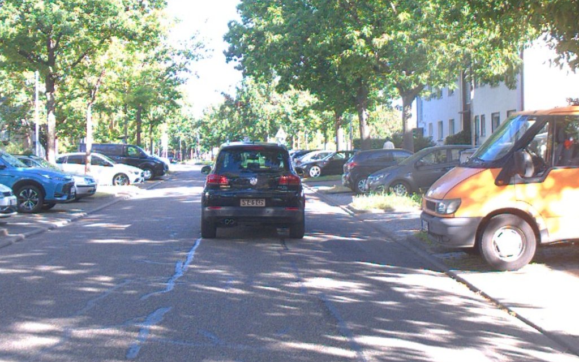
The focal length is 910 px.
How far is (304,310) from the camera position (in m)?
8.85

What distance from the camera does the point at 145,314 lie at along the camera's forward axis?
28.5 ft

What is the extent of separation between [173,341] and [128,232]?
10.9 m

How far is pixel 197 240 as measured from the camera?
15.8m

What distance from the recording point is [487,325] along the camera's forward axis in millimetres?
8178

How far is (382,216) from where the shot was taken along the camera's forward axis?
21.3 m

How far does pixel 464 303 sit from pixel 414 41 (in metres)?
17.2

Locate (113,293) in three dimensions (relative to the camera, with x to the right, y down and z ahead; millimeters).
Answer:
(-1919, 1172, 9978)

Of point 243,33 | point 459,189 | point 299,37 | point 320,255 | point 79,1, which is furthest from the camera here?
point 243,33

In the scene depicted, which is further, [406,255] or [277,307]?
[406,255]

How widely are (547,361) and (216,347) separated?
8.29 ft

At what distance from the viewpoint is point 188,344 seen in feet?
23.7

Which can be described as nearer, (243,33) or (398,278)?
(398,278)

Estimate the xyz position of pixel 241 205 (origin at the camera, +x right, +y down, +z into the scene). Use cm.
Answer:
(-79, 38, 1520)

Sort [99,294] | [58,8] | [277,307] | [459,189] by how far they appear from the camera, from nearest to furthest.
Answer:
[277,307]
[99,294]
[459,189]
[58,8]

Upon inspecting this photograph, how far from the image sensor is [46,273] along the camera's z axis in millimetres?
12070

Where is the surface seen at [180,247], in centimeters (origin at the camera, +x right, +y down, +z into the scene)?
(-175, 101, 1469)

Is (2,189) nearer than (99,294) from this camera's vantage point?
No

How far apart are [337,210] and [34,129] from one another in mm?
38660

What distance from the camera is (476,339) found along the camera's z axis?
7.52 m

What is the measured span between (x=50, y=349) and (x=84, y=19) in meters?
23.4

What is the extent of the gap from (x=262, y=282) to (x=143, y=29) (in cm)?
1924

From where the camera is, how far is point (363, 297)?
31.7ft
